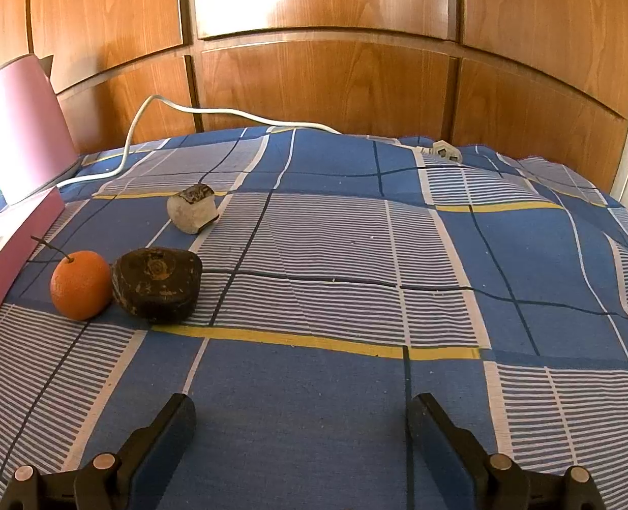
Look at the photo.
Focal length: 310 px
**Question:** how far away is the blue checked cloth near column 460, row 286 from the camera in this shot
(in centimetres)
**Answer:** Approx. 17.0 cm

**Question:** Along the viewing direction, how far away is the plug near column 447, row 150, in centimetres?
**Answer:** Approx. 32.1 cm

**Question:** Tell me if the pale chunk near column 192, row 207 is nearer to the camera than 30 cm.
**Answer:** Yes

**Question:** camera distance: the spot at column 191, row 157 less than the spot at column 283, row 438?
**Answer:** No

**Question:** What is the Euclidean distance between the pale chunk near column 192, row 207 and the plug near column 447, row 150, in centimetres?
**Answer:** Approx. 27.6 cm

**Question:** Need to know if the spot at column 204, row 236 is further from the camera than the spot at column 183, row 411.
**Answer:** Yes

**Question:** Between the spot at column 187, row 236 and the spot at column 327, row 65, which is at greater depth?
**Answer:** The spot at column 327, row 65

